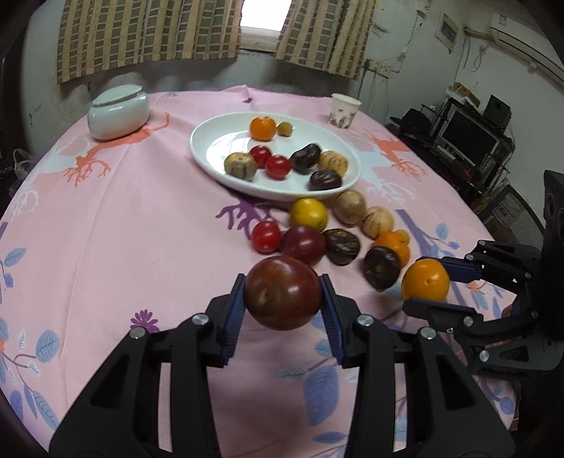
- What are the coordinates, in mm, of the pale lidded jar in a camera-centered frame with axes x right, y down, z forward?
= (-288, -197, 263)
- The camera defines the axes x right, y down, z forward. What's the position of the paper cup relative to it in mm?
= (146, -261, 436)
